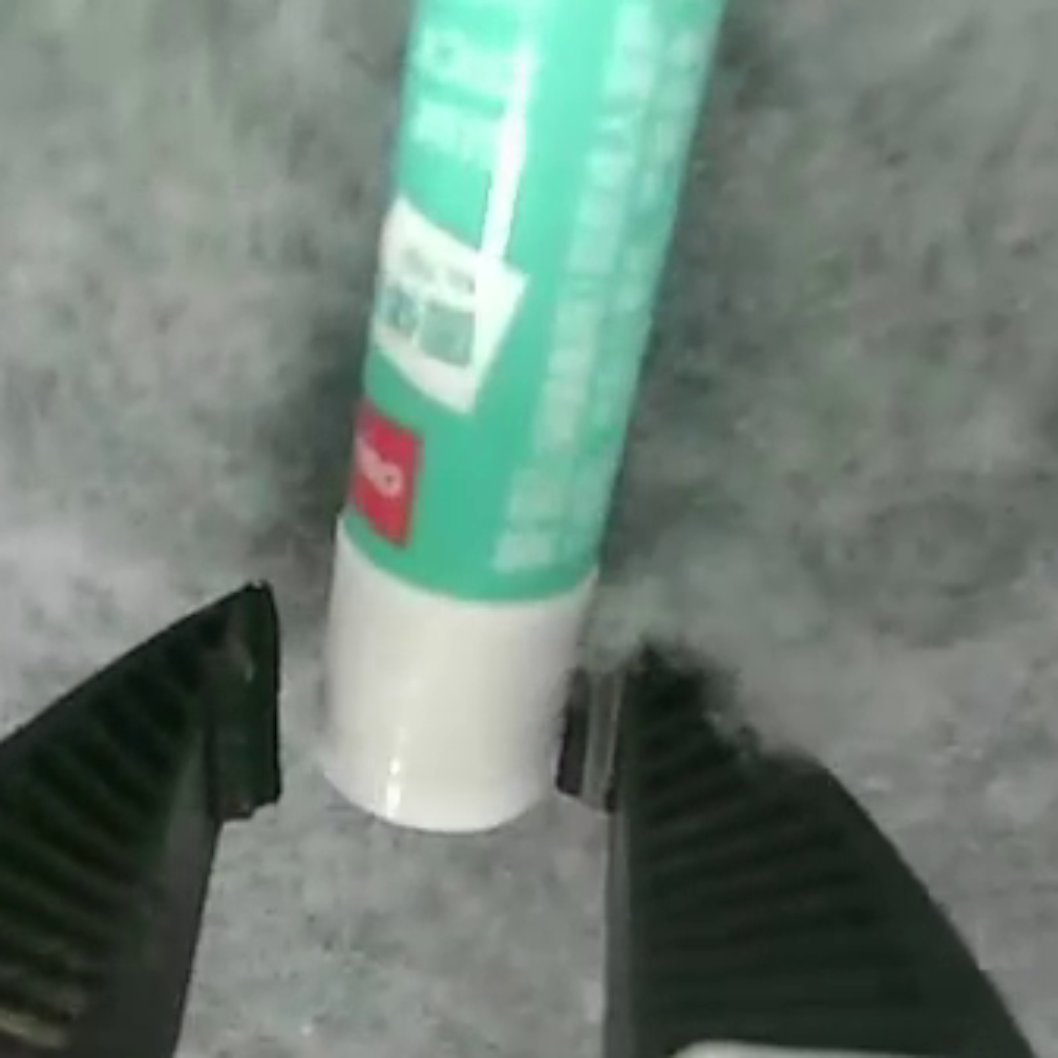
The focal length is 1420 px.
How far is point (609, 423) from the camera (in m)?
0.103
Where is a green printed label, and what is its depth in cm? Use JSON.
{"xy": [568, 4], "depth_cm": 8.6}
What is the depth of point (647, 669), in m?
0.123
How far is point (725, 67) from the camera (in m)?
0.103
